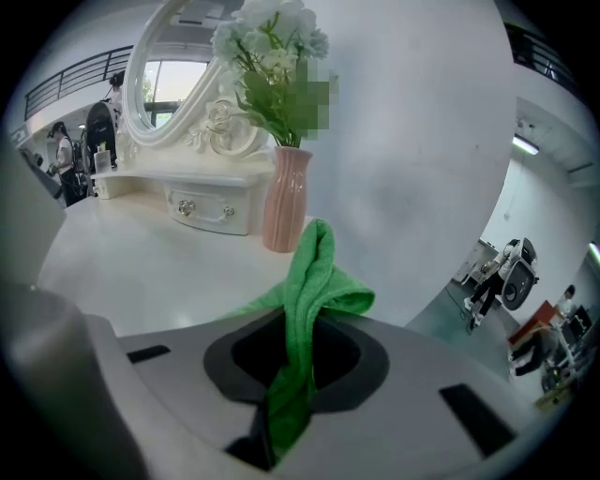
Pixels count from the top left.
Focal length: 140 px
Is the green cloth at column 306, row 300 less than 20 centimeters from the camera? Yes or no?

yes

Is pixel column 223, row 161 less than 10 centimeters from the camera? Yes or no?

no

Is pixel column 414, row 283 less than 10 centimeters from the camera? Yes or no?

no

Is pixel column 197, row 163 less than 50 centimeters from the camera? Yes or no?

yes

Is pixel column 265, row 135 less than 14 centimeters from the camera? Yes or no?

no

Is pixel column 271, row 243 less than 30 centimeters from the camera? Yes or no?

yes

